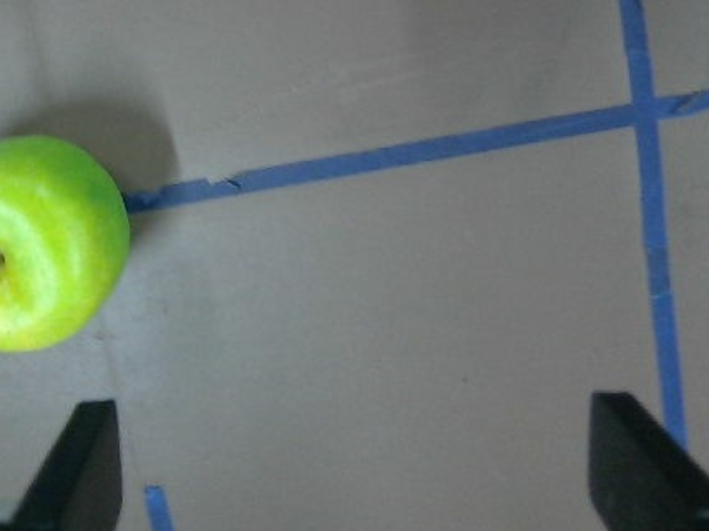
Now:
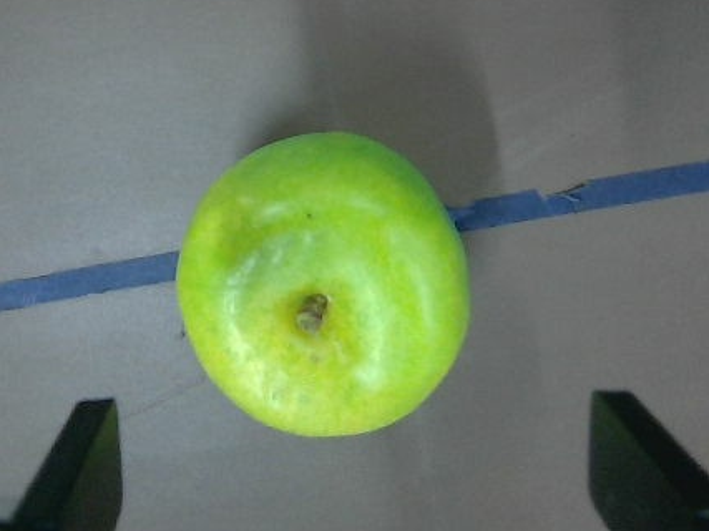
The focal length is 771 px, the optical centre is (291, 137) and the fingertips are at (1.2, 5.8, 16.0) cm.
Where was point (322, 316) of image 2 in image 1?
out of view
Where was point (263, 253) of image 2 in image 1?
out of view
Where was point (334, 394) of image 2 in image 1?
[5, 319]
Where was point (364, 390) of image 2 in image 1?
[26, 317]
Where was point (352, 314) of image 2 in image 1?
[17, 263]
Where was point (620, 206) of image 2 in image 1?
[267, 189]
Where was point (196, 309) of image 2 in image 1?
out of view
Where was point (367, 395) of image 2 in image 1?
[29, 320]
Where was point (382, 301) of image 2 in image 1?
[37, 253]
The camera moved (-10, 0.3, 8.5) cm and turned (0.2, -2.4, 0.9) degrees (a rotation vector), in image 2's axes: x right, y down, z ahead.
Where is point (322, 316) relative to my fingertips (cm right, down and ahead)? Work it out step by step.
Same point in image 1: out of view, so can't triangulate
Depth ≈ 19.3 cm
Right of the camera = (x − centre x) × depth / focal length = (322 − 291) × 19.3 / 771 = 0.8 cm
Down from the camera = (y − centre y) × depth / focal length = (316 − 137) × 19.3 / 771 = 4.5 cm
Offset = (right, down, depth) − fingertips = (0.8, 4.5, 19.3) − (1.2, 5.8, 16.0) = (-0.4, -1.3, 3.3) cm
Between the fingers? no
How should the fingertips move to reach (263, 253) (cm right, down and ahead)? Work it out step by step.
Same point in image 1: out of view, so can't triangulate
Depth ≈ 19.3 cm
Right of the camera = (x − centre x) × depth / focal length = (263 − 291) × 19.3 / 771 = -0.7 cm
Down from the camera = (y − centre y) × depth / focal length = (253 − 137) × 19.3 / 771 = 2.9 cm
Offset = (right, down, depth) − fingertips = (-0.7, 2.9, 19.3) − (1.2, 5.8, 16.0) = (-1.9, -2.9, 3.3) cm
Between the fingers? no
